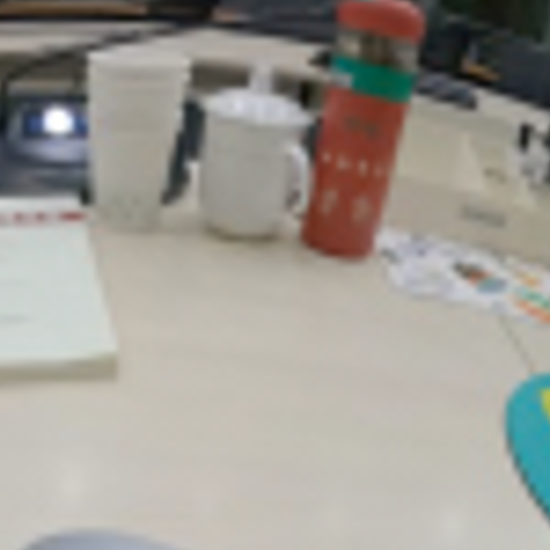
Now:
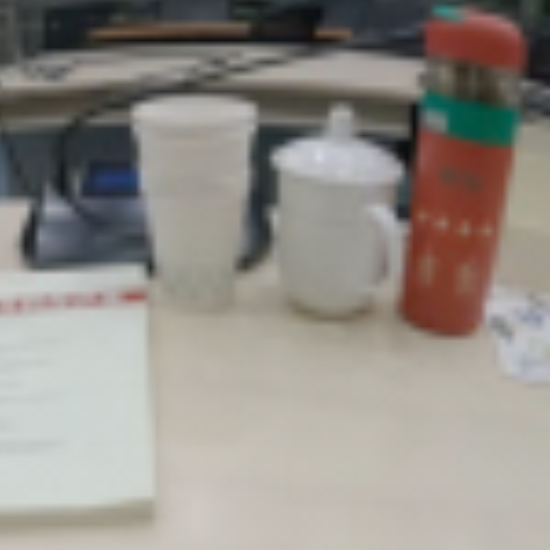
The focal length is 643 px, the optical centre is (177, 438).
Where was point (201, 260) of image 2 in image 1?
[135, 186]
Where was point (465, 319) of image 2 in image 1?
[361, 242]
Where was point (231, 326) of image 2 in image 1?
[158, 243]
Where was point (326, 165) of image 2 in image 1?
[245, 111]
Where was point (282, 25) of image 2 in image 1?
[179, 6]
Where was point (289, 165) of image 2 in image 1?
[216, 108]
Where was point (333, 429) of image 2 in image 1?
[255, 317]
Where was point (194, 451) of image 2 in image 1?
[141, 329]
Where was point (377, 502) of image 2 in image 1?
[298, 367]
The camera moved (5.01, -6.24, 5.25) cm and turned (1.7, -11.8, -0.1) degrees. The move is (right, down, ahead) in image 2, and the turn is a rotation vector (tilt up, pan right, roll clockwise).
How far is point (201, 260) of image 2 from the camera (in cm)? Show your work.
In image 1: (135, 186)
Lens distortion: too large to triangulate
Depth by eye ≈ 42.7 cm
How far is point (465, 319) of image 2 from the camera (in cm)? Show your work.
In image 1: (361, 242)
Lens distortion: too large to triangulate
Depth by eye ≈ 41.0 cm
